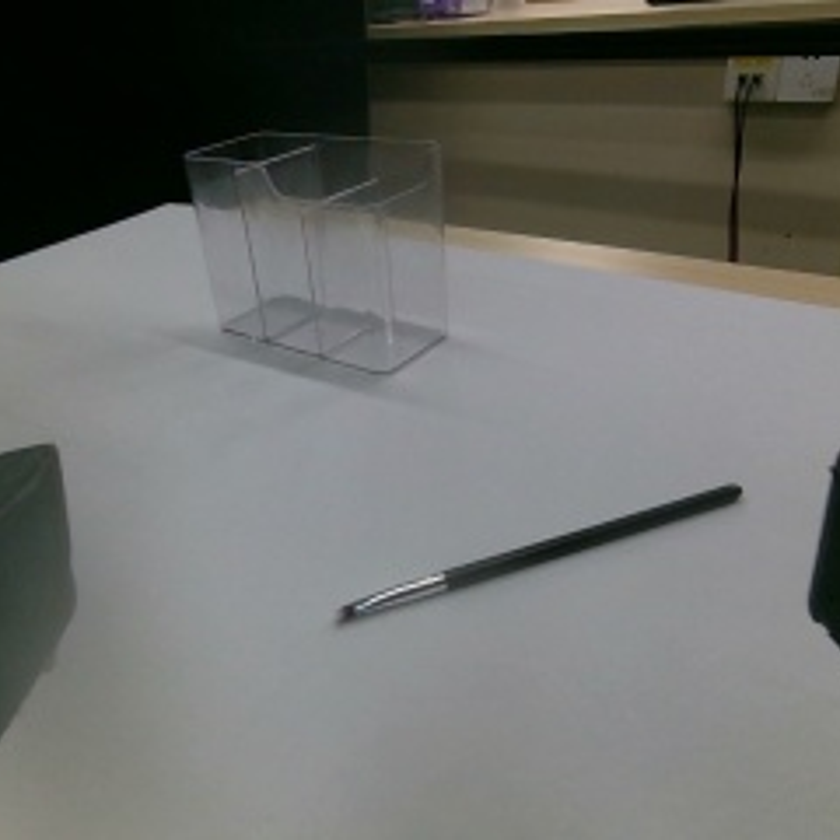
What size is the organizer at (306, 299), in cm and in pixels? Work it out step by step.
True span ~ 12.1 cm
Opposite edges: (316, 134), (316, 355)
Span in the image = 355 - 134 = 221 px
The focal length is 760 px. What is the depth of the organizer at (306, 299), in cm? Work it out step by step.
Depth = focal length * true span / span in the image = 760 * 12.1 / 221 = 41.6 cm
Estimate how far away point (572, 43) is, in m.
1.112
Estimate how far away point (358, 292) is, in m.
0.359
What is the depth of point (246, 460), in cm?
32.5
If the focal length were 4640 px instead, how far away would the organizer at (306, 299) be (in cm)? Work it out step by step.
Depth = focal length * true span / span in the image = 4640 * 12.1 / 221 = 254.0 cm
